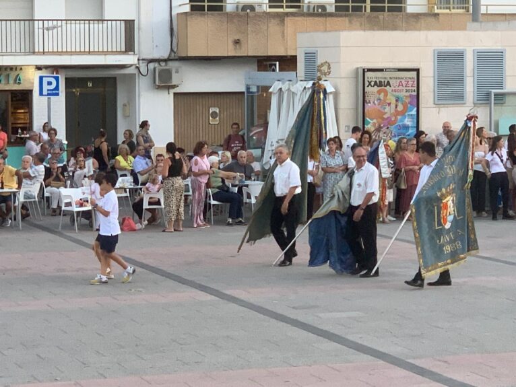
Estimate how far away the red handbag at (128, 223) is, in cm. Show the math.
Opposite edges: (120, 227), (136, 227)
True span ≈ 29.1 cm
Span in pixels = 136 − 120 = 16 px
Focal length ≈ 1110 px
Distance from the camera = focal length × true span / span in pixels = 1110 × 29.1 / 16 = 2018.8 cm
